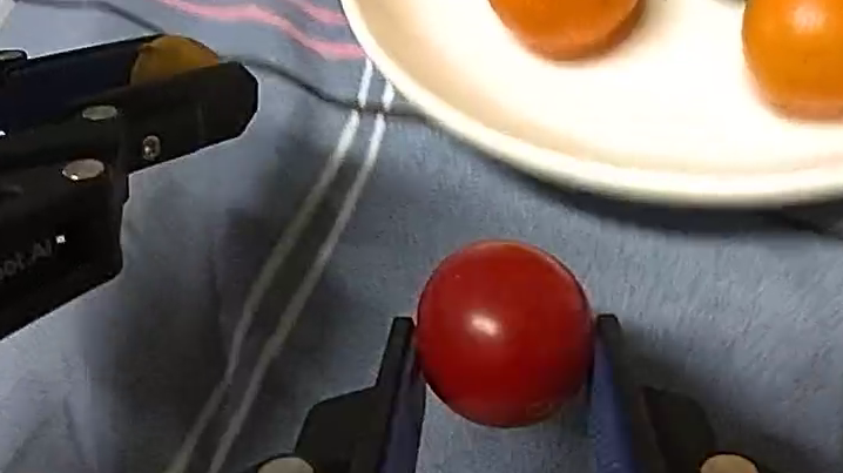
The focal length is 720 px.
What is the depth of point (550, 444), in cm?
16.5
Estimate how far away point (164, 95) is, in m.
0.139
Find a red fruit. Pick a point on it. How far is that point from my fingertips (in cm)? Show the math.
Where the fingertips would meet: at (515, 355), depth: about 12.9 cm
Red fruit: at (503, 348), depth: about 10.6 cm
Forward = object depth - fingertip depth = 10.6 - 12.9 = -2.3 cm
Right of the fingertips: about -0.2 cm
Down from the fingertips: about -0.8 cm
Distance = sqrt(forward^2 + right^2 + down^2) = sqrt((-2.3)^2 + (-0.2)^2 + (-0.8)^2) = 2.4 cm
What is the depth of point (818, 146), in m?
0.174
